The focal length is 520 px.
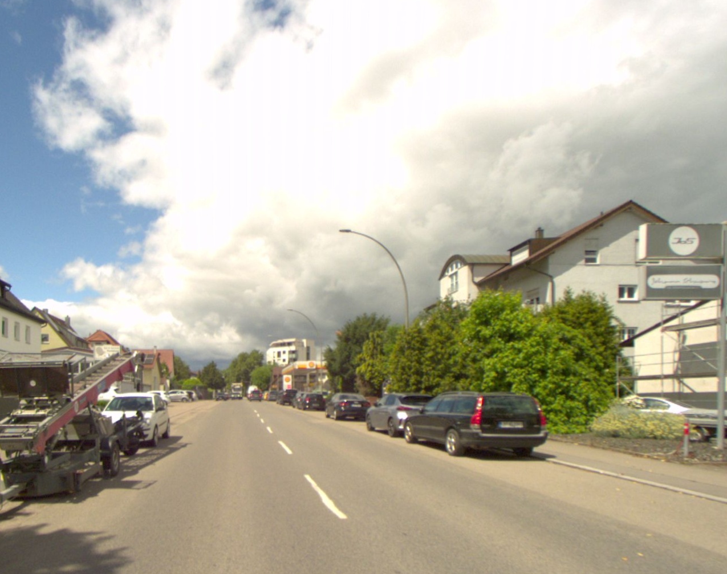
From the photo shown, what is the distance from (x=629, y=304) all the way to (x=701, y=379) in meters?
15.0

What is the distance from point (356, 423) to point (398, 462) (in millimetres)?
13079

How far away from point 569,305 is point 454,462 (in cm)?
2148

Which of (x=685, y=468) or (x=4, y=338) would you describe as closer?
(x=685, y=468)

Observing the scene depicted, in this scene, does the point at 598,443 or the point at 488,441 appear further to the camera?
the point at 598,443

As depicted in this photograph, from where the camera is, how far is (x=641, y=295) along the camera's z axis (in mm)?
13284

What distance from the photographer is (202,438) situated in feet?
53.3

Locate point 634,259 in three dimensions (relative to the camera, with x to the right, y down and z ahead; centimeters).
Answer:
(1663, -114, 3982)

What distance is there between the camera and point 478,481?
9409mm

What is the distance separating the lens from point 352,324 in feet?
139

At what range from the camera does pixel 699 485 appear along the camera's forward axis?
32.3ft

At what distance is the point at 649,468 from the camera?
11.7 m

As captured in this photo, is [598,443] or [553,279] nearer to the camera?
[598,443]

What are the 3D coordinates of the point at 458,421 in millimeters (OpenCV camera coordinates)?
(1981, 3007, 11925)

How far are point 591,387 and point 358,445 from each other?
26.2ft

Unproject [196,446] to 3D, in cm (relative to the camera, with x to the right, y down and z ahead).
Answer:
(-483, 454, 1395)

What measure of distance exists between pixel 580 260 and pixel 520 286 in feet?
13.8

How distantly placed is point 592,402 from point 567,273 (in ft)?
73.1

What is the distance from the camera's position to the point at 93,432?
26.8ft

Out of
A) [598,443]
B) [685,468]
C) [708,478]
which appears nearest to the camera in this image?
[708,478]

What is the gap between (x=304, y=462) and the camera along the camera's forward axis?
1101cm

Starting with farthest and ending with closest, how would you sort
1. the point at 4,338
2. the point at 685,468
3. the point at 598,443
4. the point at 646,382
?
the point at 4,338
the point at 646,382
the point at 598,443
the point at 685,468

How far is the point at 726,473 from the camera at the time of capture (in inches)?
448
